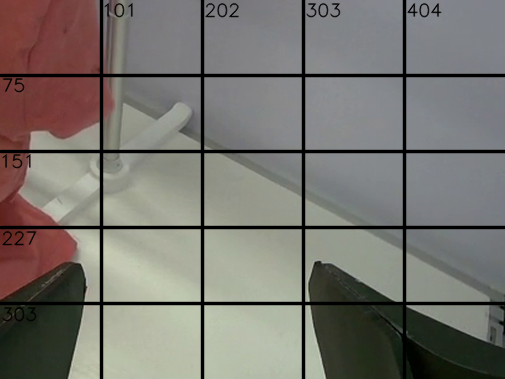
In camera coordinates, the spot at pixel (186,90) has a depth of seventy-seven centimetres.
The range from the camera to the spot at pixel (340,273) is thirteen centimetres.
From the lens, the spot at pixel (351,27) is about sixty-two centimetres away.
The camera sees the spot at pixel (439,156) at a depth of sixty-eight centimetres.
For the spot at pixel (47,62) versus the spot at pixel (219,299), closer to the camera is the spot at pixel (47,62).
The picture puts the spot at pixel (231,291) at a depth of sixty-two centimetres.
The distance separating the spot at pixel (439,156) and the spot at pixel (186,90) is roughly thirty-eight centimetres.
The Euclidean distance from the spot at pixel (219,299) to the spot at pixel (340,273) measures forty-nine centimetres.
